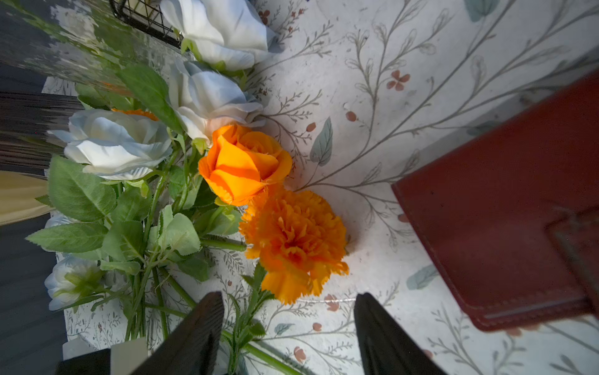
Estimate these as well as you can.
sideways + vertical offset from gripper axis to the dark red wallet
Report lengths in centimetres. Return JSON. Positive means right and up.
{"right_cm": 9.2, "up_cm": 3.8}
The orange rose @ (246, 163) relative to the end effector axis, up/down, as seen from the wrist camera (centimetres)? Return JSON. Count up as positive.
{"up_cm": 3.8}
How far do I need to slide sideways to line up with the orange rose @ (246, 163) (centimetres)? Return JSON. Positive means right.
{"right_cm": -3.0}
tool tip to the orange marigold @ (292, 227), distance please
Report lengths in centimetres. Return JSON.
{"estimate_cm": 4.5}
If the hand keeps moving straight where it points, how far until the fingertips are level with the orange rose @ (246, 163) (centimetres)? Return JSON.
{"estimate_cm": 6.4}
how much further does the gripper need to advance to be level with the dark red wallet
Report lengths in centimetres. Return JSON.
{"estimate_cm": 1.7}
